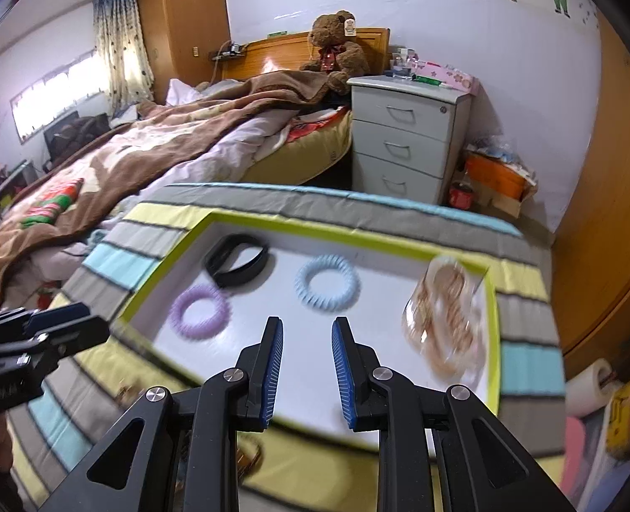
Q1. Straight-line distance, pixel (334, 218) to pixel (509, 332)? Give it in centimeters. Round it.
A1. roughly 22 cm

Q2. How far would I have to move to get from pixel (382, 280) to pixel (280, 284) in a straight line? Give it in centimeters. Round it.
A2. roughly 9 cm

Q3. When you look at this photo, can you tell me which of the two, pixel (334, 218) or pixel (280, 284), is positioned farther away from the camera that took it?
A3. pixel (334, 218)

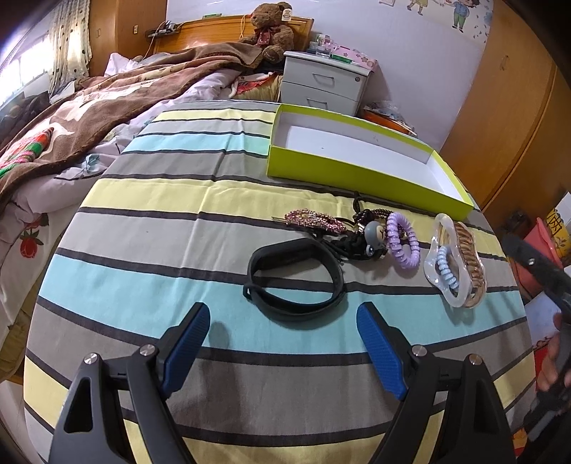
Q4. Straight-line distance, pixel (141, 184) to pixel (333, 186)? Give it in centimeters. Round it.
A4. roughly 20 cm

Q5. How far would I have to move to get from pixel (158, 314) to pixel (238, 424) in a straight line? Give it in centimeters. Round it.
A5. roughly 8 cm

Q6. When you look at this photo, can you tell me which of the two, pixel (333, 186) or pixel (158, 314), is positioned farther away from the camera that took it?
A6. pixel (333, 186)

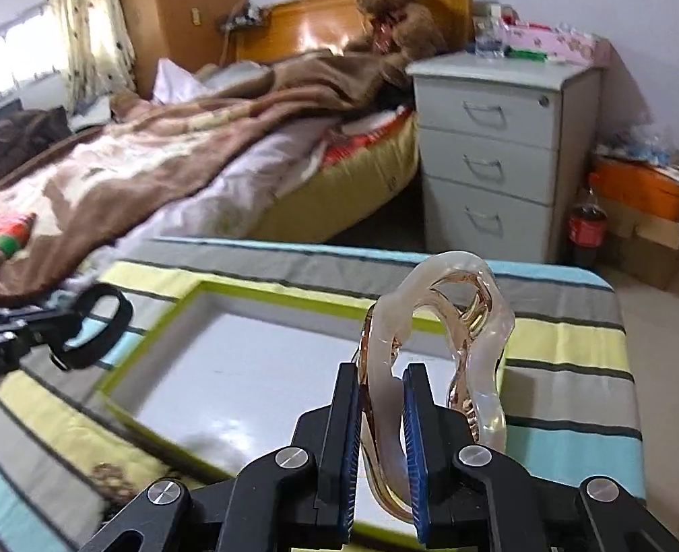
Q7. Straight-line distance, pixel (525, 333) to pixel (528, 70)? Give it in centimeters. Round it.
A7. roughly 77 cm

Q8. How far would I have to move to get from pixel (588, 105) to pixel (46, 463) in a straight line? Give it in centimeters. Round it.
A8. roughly 126 cm

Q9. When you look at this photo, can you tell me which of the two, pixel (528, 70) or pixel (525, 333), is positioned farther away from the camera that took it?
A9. pixel (528, 70)

